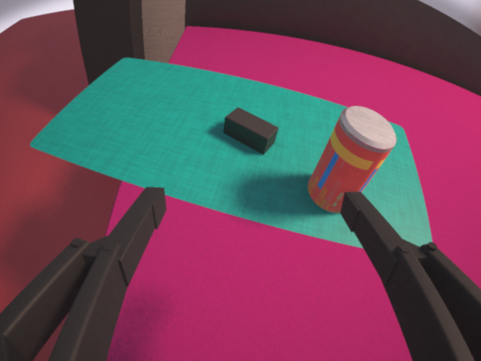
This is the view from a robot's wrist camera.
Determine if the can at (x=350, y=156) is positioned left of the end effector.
no
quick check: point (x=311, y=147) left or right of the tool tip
right
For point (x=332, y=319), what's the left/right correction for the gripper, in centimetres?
right: 8.7
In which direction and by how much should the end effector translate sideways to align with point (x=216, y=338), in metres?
left: 0.030
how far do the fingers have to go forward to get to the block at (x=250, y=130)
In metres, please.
0.222
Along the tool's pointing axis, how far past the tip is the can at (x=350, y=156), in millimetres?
110
